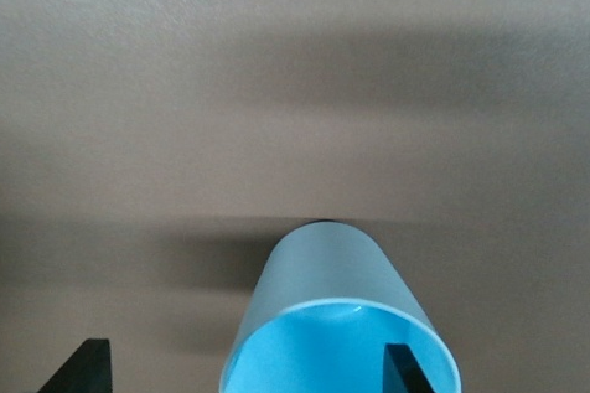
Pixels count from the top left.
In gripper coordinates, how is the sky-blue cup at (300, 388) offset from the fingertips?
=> The gripper should go 2.0 cm right, 2.5 cm down and 3.5 cm forward.
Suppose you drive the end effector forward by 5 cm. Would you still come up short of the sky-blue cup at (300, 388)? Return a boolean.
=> false
